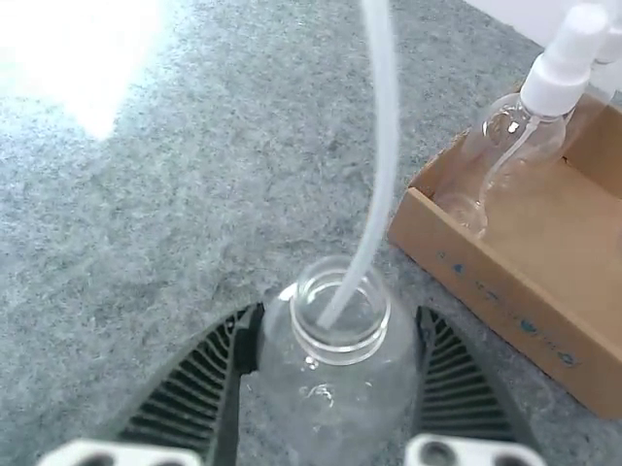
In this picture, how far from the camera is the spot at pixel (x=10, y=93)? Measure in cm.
31 centimeters

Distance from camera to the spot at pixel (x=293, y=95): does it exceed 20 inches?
no

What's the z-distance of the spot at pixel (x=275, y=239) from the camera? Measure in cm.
28 centimeters

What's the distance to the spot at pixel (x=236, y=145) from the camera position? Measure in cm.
31 centimeters

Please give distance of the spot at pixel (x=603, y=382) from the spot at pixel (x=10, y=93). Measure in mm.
408 millimeters

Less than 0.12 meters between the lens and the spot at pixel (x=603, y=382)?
no

